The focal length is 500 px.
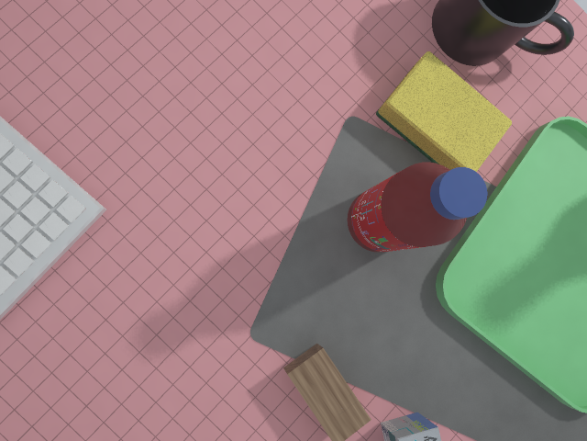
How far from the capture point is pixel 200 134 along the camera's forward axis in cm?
44.3

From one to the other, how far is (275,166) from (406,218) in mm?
158

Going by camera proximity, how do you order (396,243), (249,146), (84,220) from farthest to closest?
(249,146) → (84,220) → (396,243)

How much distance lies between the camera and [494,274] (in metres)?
0.464

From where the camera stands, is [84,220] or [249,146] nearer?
[84,220]

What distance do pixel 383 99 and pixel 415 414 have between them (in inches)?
11.25

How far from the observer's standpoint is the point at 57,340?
41.0 centimetres

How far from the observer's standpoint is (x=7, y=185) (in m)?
0.401

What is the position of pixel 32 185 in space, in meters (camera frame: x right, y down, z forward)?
(-0.210, -0.028, 0.403)

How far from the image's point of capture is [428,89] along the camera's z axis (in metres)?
0.441

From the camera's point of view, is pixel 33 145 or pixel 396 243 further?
pixel 33 145

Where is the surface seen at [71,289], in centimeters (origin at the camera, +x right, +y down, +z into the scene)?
(-18.4, 5.7, 41.5)

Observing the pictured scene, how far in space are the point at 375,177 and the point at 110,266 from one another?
0.806ft

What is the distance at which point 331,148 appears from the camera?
0.459 metres

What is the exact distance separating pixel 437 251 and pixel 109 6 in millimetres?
368

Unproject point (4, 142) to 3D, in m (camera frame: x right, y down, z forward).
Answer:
(-0.233, -0.062, 0.404)

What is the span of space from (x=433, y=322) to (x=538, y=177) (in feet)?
0.571

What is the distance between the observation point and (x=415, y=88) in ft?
1.440

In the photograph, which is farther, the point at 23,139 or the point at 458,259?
the point at 458,259

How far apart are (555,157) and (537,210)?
57 mm

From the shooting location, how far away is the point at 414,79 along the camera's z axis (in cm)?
44.0

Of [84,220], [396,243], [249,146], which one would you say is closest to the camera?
[396,243]

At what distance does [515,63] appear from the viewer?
49.3 centimetres
